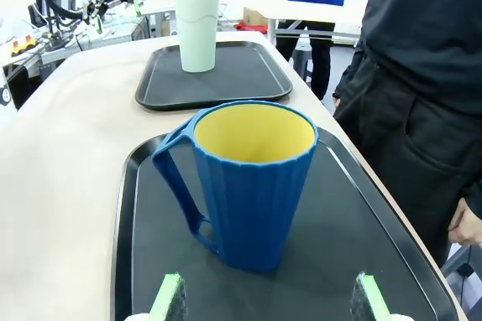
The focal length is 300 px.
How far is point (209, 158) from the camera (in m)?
0.16
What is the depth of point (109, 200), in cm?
29.9
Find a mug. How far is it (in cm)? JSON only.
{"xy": [249, 184], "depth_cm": 16.7}
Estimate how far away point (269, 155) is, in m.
0.22
